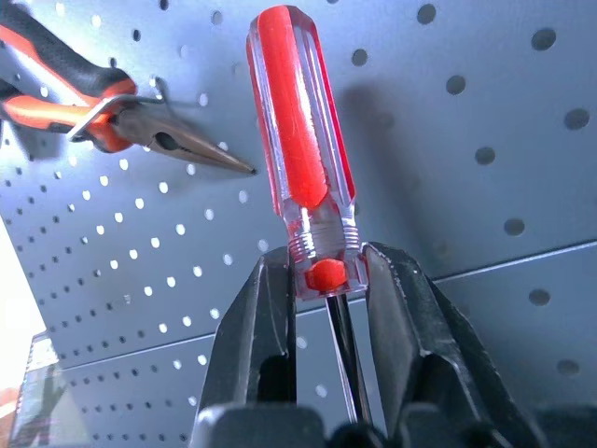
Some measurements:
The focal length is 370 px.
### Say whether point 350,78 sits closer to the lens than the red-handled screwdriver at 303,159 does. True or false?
false

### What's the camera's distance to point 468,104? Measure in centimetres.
12.0 centimetres

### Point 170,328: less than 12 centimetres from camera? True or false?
false

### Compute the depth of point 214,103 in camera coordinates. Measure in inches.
6.5 inches

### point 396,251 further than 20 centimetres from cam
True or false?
false

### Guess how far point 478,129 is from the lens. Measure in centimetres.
12.0 centimetres

